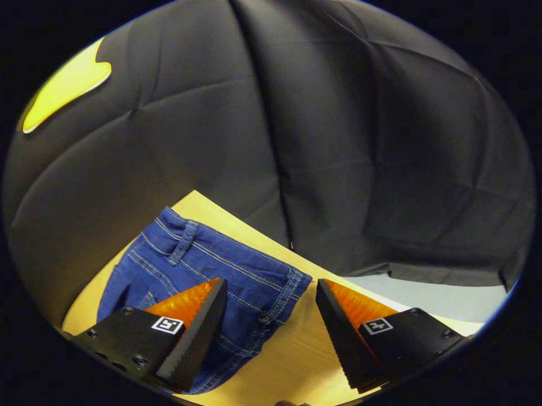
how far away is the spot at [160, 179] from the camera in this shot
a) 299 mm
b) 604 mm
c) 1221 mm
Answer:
a
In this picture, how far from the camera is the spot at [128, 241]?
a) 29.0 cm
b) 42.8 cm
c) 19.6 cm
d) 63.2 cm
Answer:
a
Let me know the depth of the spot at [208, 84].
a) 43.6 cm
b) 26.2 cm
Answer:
b
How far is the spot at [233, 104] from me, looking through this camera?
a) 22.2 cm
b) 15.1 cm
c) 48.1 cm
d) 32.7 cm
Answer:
d
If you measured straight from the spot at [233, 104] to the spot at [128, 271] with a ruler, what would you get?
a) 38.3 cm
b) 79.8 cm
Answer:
a
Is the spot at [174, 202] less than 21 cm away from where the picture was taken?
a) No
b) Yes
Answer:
a
